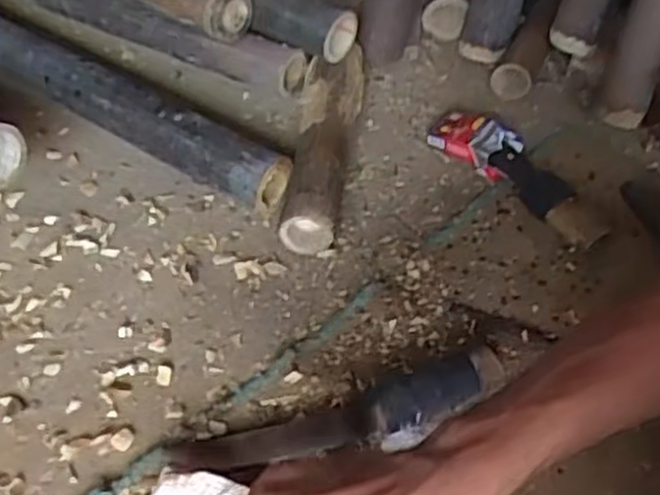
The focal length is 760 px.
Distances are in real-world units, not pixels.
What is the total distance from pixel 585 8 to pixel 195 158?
0.550m

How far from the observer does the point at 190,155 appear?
84.7 cm

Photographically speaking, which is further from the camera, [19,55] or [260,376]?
[19,55]

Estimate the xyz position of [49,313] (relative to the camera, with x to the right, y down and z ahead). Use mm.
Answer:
(-274, 65, 739)

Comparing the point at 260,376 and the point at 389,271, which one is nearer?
the point at 260,376

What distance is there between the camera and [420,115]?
3.270ft

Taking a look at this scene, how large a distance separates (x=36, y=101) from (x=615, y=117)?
0.731m

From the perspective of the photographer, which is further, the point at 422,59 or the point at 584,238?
the point at 422,59

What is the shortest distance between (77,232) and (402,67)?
0.509 m

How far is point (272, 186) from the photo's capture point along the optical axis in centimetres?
85.6

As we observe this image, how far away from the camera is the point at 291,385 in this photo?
27.00 inches

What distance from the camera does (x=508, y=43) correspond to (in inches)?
42.76

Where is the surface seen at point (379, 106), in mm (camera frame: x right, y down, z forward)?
(66, -188, 1012)

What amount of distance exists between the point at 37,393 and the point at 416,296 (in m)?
0.372

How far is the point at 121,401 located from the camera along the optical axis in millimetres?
671

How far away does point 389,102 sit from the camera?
1.018 meters

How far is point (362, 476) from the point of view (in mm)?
418

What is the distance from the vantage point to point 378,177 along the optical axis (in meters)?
0.906

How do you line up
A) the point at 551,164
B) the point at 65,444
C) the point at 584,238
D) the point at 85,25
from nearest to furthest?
the point at 65,444
the point at 584,238
the point at 551,164
the point at 85,25

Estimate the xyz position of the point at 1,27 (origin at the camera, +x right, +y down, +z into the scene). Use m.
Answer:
(-0.412, -0.275, 0.949)

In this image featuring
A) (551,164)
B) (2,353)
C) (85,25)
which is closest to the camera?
(2,353)

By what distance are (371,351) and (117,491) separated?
0.261 m

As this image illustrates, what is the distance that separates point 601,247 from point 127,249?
50.8 centimetres
